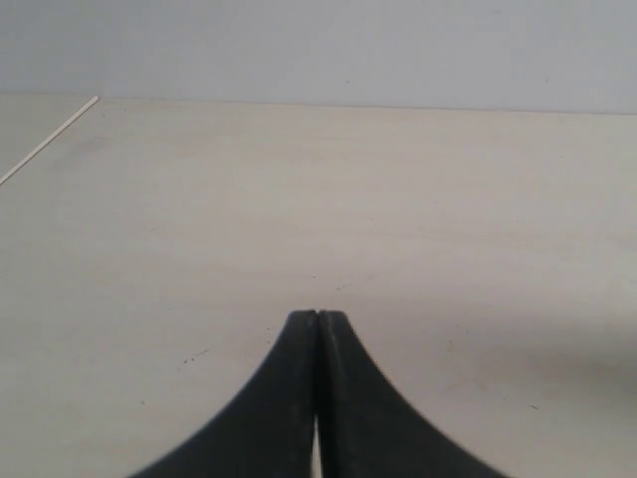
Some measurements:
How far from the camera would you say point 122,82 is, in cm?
Looks like 67.2 centimeters.

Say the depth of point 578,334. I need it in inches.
Close to 13.6 inches.

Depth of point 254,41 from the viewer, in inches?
Maybe 24.4 inches.

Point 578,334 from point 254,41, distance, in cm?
Looks like 48.5 centimeters.

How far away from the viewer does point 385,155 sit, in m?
Roughly 0.555 meters.

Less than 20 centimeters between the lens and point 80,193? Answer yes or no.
no

